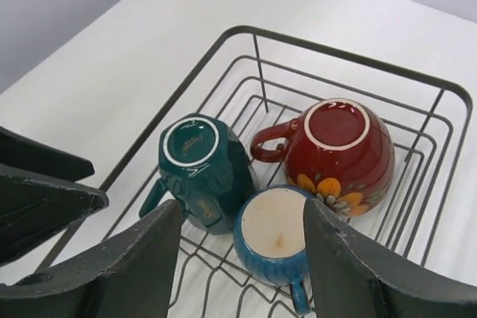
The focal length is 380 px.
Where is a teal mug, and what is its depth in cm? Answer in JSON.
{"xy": [206, 172], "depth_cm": 30.0}
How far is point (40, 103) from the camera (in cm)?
55.8
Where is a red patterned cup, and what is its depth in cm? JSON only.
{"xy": [337, 155], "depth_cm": 31.7}
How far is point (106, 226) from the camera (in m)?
0.433
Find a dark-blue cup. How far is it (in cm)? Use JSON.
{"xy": [268, 230], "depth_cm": 30.8}
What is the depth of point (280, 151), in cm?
36.9
